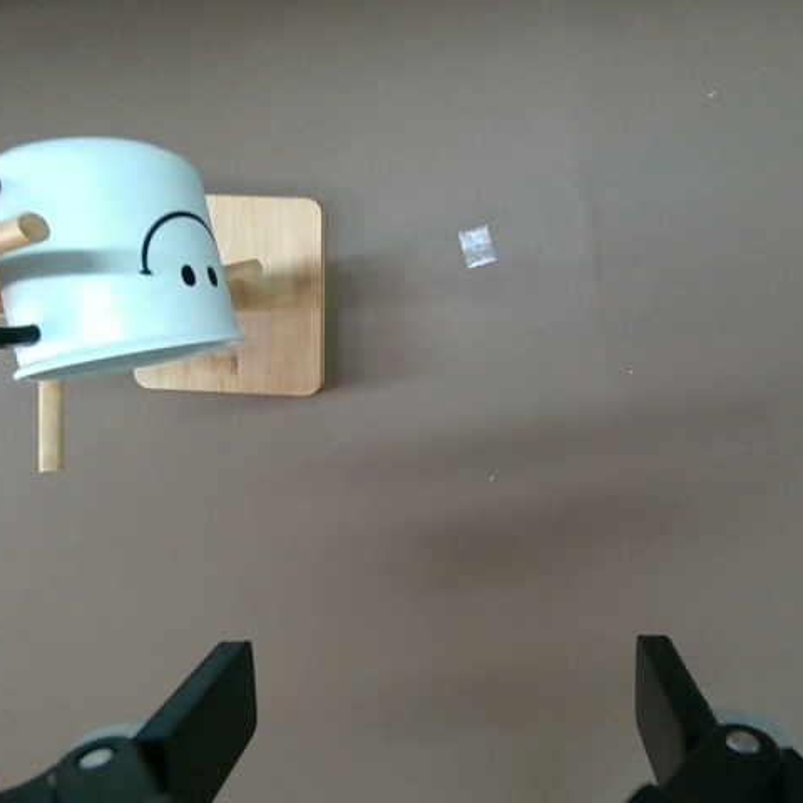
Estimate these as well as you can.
[request] If the wrist turned the camera toward the white cup, would it be turning left or right?
[reply] Left
[request] As the wrist camera sees it, which direction, left or right, takes the gripper away from contact with the white cup?
[reply] Right
